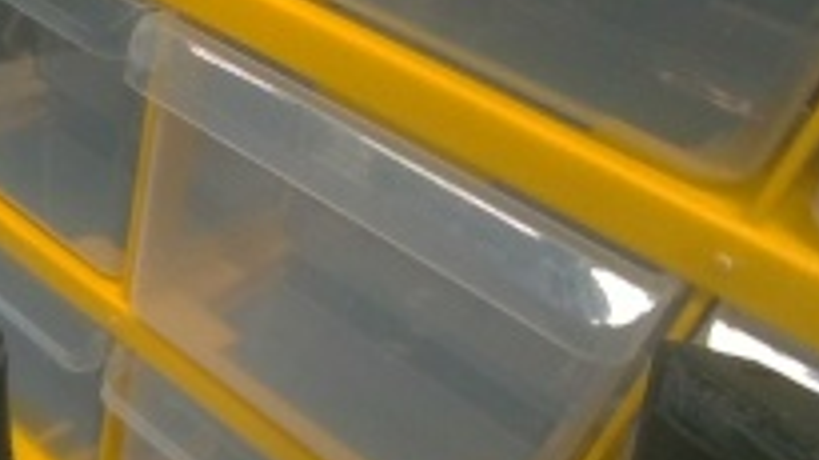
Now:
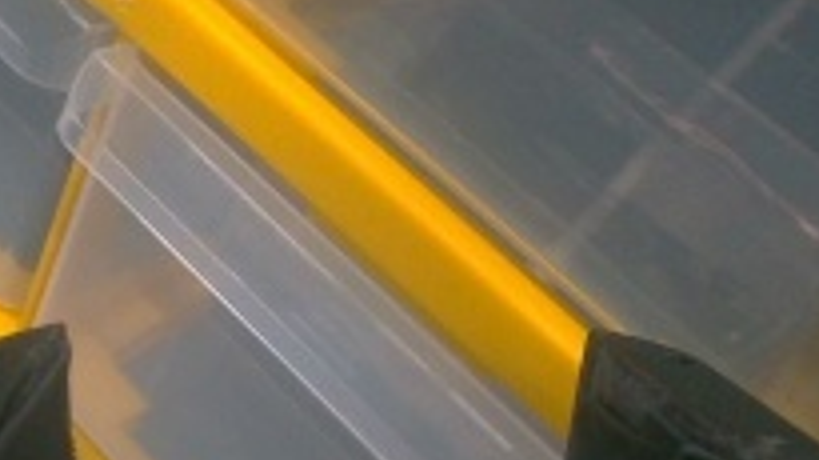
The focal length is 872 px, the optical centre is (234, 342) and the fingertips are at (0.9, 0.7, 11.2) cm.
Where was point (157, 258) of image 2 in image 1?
[230, 215]
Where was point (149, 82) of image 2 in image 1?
[188, 30]
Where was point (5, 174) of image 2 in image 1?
[100, 192]
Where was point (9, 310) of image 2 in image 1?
[113, 277]
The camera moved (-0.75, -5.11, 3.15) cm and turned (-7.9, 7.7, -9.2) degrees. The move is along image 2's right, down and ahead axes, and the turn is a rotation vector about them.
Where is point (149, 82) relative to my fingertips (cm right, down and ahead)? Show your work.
Match in image 1: (188, 30)
Lens distortion: small
Without the rotation = (188, 30) rotated by (7.9, -7.7, 9.2) degrees = (128, -132)
Shift in y = -132 - 82 = -214 px
Pixels from centre = -132 - 342 = -474 px
Depth = (focal length · move down - pixels from centre · move ahead) / shift = (872 · (-5.11) - (-474) · 3.15) / (-214) = (-4455.92 - (-1493.1)) / (-214) = -2962.82 / (-214) = 13.8 cm
Right of the camera = (x - centre x) · depth / focal length = (149 - 234) · 13.8 / 872 = -1.3 cm
Down from the camera = (y - centre y) · depth / focal length = (82 - 342) · 13.8 / 872 = -4.1 cm
Offset = (right, down, depth) - fingertips = (-1.3, -4.1, 13.8) - (0.9, 0.7, 11.2) = (-2.2, -4.8, 2.6) cm
Between the fingers? no
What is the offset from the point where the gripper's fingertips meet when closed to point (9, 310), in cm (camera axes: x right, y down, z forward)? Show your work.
Match in image 1: (113, 277)
Lens distortion: small
Without the rotation = (113, 277) rotated by (7.9, -7.7, 9.2) degrees = (9, 121)
Shift in y = 121 - 310 = -189 px
Pixels from centre = 121 - 342 = -221 px
Depth = (focal length · move down - pixels from centre · move ahead) / shift = (872 · (-5.11) - (-221) · 3.15) / (-189) = (-4455.92 - (-696.15)) / (-189) = -3759.77 / (-189) = 19.9 cm
Right of the camera = (x - centre x) · depth / focal length = (9 - 234) · 19.9 / 872 = -5.1 cm
Down from the camera = (y - centre y) · depth / focal length = (310 - 342) · 19.9 / 872 = -0.7 cm
Offset = (right, down, depth) - fingertips = (-5.1, -0.7, 19.9) - (0.9, 0.7, 11.2) = (-6.0, -1.4, 8.7) cm
Between the fingers? no
